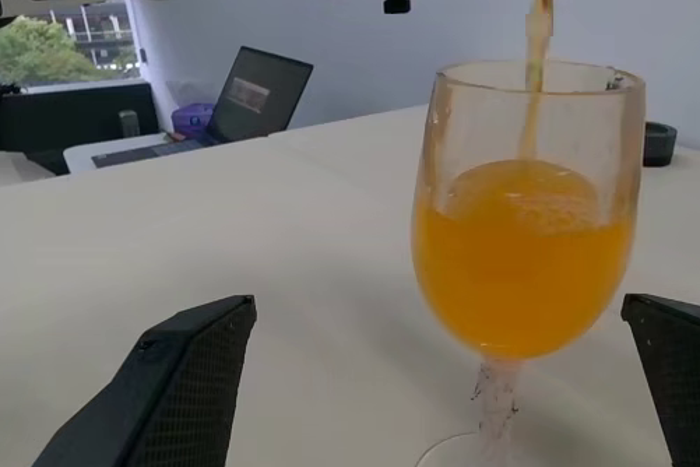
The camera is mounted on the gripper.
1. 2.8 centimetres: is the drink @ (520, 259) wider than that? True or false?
true
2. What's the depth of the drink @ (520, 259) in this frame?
approximately 0.165 metres
